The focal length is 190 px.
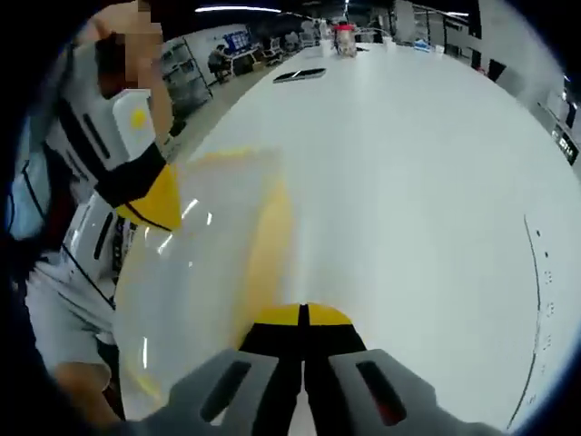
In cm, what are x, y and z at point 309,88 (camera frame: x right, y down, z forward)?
(1.8, -31.7, 37.9)

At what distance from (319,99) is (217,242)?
12.83 inches

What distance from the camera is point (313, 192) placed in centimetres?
19.8

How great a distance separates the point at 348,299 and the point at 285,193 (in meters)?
0.13

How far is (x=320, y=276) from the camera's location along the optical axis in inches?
5.87

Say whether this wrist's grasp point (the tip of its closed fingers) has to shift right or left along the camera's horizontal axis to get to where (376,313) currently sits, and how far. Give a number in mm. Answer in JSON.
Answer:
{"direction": "right", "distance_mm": 44}

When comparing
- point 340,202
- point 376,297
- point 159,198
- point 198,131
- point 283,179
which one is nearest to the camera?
point 159,198

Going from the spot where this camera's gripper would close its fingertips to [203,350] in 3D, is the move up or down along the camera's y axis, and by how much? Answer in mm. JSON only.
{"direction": "down", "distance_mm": 62}

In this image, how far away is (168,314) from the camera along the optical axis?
6.06 inches

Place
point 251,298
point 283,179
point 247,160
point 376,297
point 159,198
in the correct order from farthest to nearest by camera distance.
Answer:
point 247,160 > point 283,179 > point 251,298 > point 376,297 > point 159,198

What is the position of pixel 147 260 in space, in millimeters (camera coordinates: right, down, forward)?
(-219, 55, 204)

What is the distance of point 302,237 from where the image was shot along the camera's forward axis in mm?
172

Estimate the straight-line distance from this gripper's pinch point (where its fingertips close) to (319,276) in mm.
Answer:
24

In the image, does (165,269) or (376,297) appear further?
(165,269)

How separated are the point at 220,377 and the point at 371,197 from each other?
0.595 ft

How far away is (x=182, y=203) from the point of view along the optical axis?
0.797 feet

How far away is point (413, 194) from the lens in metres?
0.17

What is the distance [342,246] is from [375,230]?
0.03 m

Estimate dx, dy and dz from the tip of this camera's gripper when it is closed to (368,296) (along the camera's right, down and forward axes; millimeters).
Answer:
(39, 2, 4)

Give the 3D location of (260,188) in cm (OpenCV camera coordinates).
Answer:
(-4.7, -3.8, 21.8)

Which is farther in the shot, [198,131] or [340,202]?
[198,131]

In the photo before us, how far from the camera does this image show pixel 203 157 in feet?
0.99

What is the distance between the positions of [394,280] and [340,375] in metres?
0.11

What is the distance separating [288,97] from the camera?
0.37 metres

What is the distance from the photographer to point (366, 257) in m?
0.15

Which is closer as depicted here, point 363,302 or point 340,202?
point 363,302

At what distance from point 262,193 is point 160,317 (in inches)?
7.60
